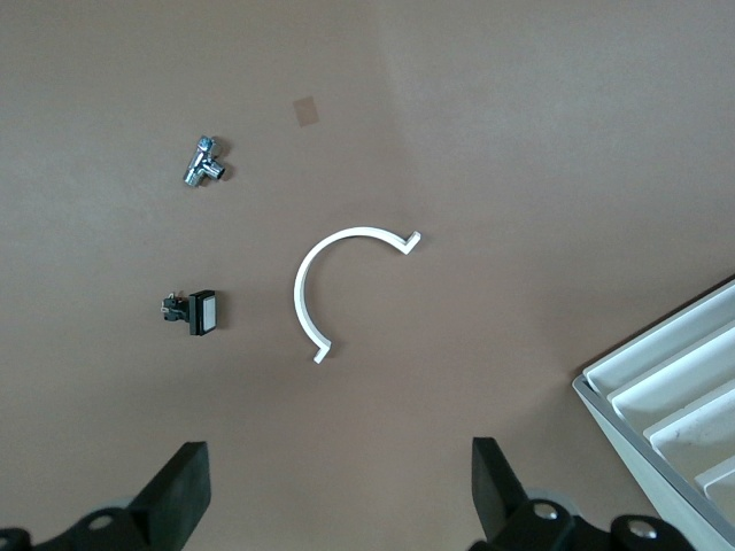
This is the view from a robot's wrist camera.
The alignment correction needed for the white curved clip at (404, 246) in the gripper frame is 4.8 centimeters to the right and 7.1 centimeters up.
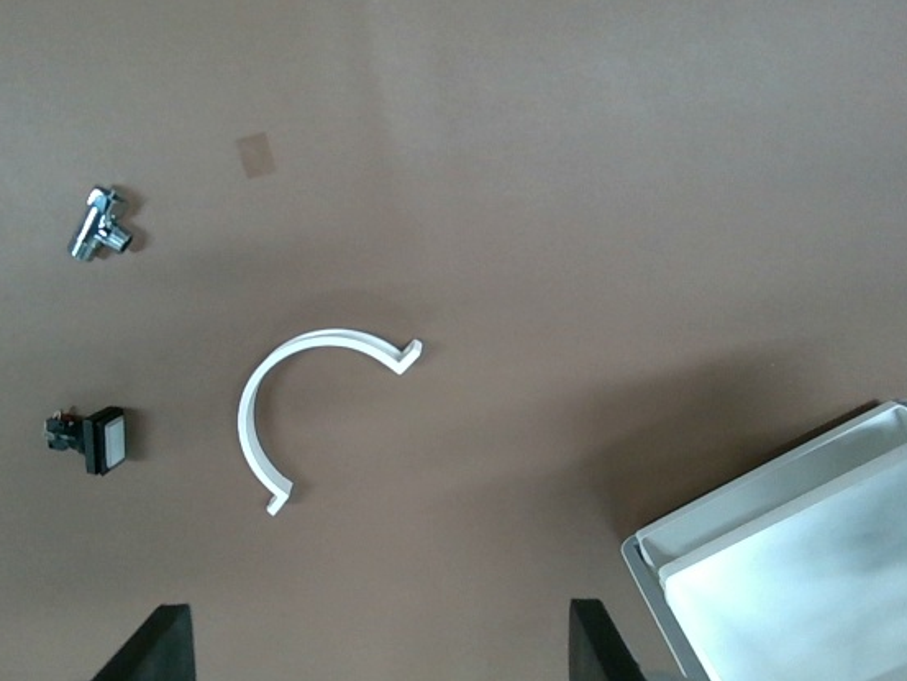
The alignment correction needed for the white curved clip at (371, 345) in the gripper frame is 3.3 centimeters to the left and 5.4 centimeters up.
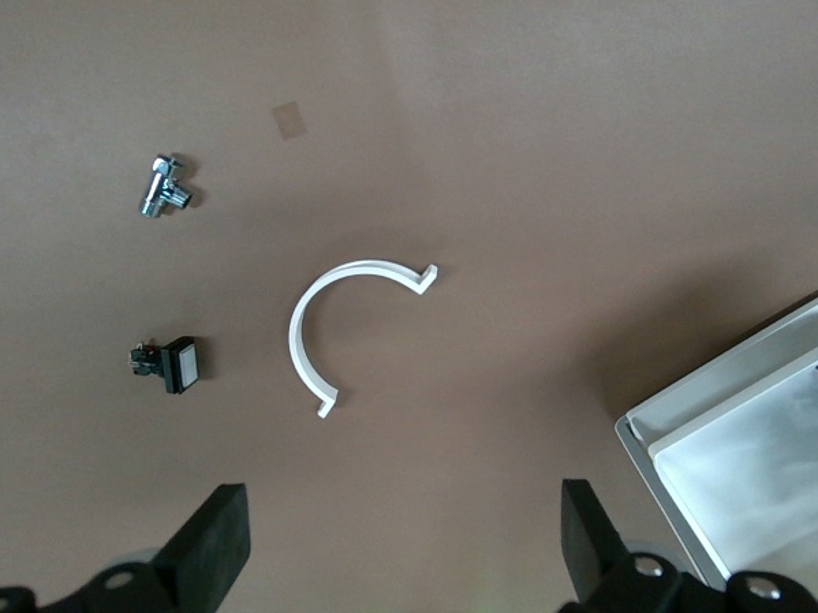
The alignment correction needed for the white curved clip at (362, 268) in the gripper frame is 6.6 centimeters to the left and 5.4 centimeters up.
